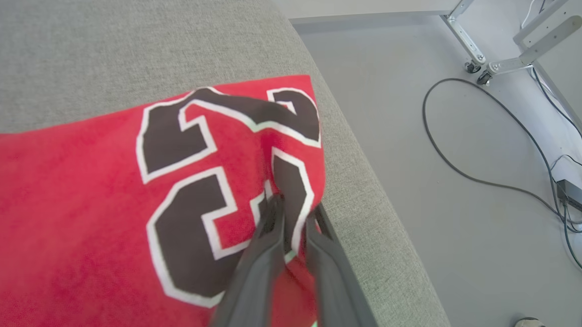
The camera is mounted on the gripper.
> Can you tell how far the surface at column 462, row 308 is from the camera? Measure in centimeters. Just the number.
42.9
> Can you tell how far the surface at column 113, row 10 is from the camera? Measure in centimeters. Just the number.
21.3
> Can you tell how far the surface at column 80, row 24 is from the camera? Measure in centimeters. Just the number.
19.5
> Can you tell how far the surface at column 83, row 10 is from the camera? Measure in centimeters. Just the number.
20.5
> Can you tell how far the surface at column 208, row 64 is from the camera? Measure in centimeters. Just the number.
20.6
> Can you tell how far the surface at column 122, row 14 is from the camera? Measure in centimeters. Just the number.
21.3
